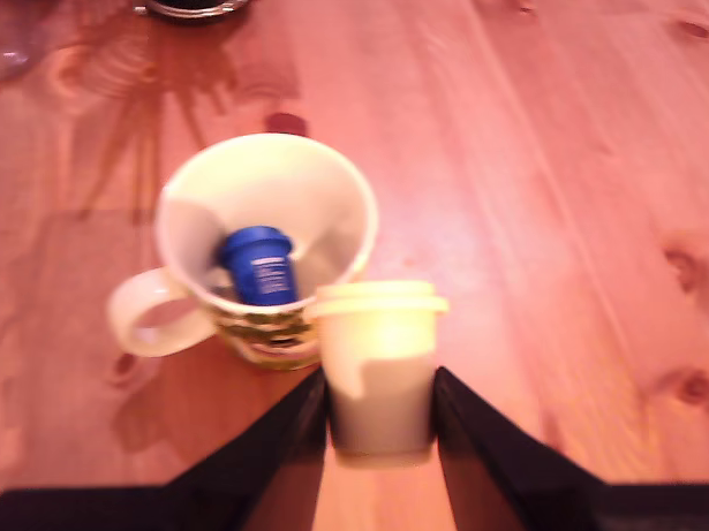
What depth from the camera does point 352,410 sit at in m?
0.114

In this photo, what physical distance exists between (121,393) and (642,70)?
1.286 feet

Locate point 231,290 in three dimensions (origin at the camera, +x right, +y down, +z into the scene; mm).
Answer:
(-59, 12, 250)

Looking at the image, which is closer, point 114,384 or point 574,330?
point 114,384

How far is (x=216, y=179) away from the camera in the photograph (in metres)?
0.218

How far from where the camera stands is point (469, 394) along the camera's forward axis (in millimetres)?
110

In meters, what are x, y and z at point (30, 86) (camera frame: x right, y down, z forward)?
(-0.206, -0.114, 0.334)

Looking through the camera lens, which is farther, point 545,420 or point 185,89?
point 185,89

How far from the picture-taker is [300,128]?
329 millimetres

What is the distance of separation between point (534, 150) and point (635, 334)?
0.421 ft

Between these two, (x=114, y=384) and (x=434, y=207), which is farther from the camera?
(x=434, y=207)

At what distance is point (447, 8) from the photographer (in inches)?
15.65

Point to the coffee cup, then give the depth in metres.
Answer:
(205, 236), 0.227 metres

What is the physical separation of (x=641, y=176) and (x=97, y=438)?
33.1 cm

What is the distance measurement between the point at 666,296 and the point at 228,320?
0.762 feet

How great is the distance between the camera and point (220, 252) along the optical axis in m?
0.243

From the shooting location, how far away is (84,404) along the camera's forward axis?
9.32 inches

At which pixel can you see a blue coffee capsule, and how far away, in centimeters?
(258, 265), 23.3 centimeters

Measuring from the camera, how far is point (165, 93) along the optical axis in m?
0.337
